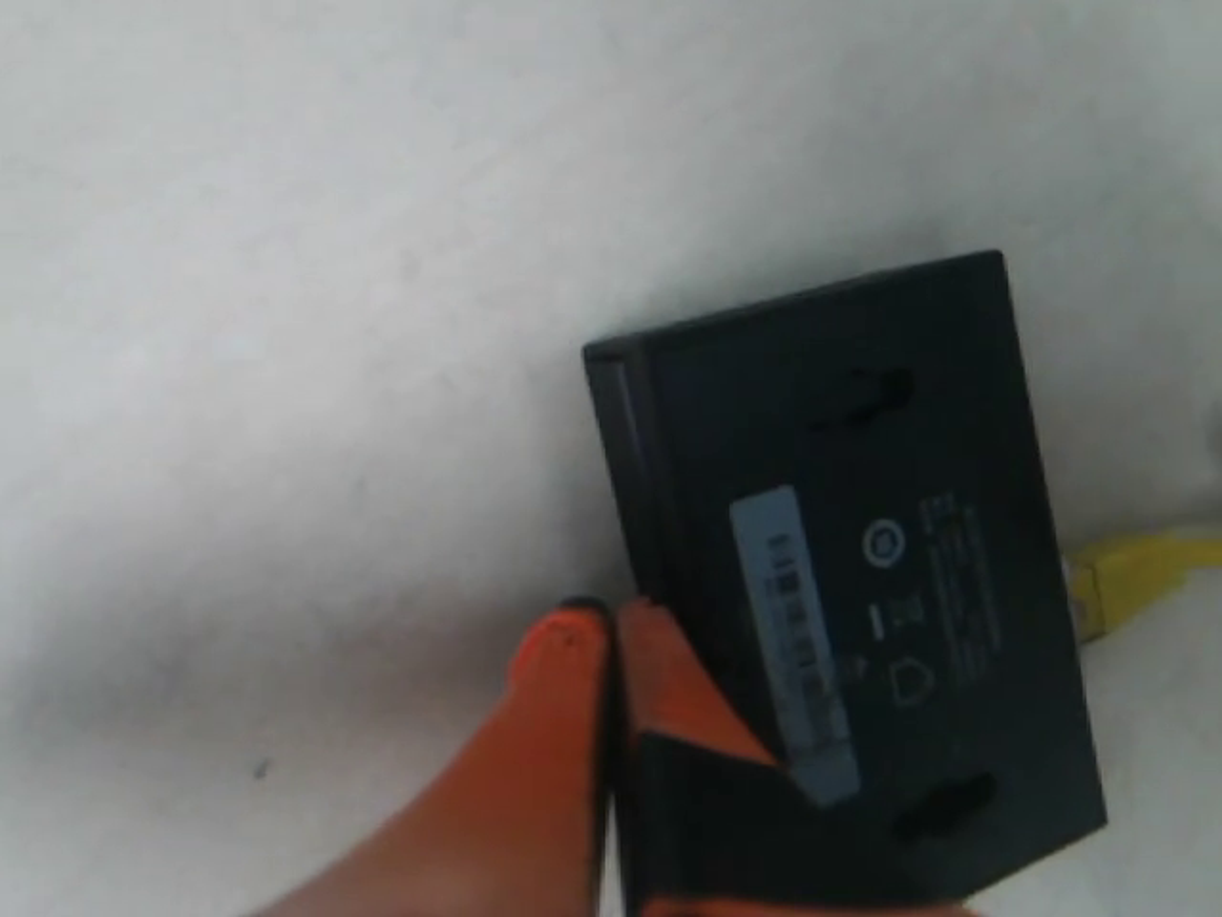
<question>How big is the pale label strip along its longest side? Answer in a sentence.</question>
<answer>The estimated length of the pale label strip is 3.8 cm.</answer>
